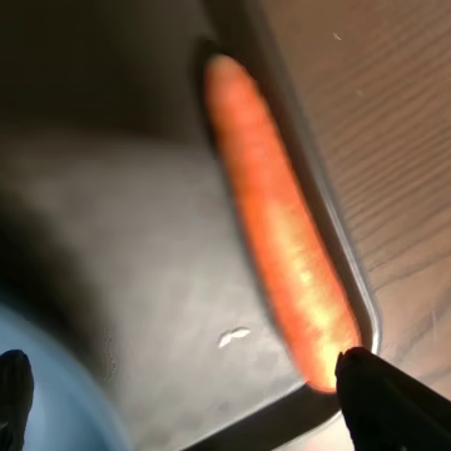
What distance is the carrot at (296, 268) from the robot's fingertips?
=> around 7.0 cm
